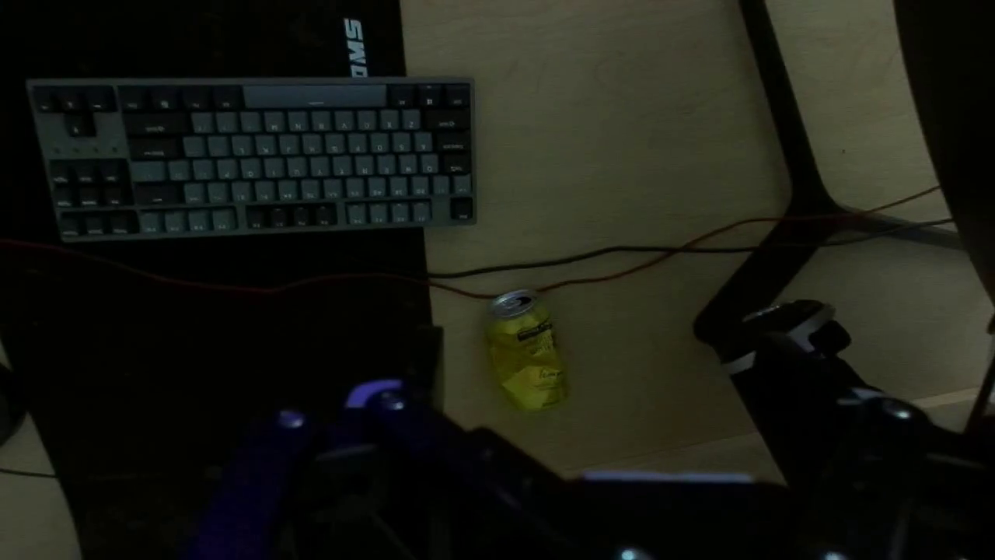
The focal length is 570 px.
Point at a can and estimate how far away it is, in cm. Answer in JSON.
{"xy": [529, 355], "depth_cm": 57.0}
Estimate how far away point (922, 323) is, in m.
0.715
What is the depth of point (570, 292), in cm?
61.2
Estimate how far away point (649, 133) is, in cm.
57.0
